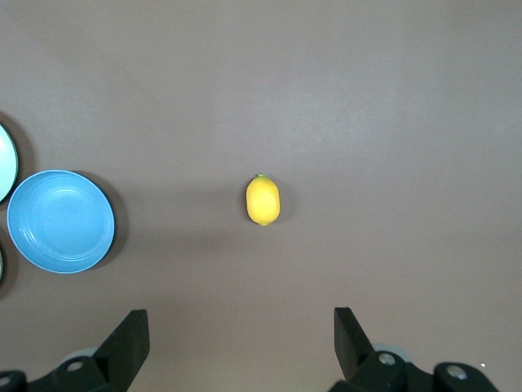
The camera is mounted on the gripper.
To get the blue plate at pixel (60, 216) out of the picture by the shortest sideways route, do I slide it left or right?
Left.
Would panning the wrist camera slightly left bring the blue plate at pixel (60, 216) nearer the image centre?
Yes.
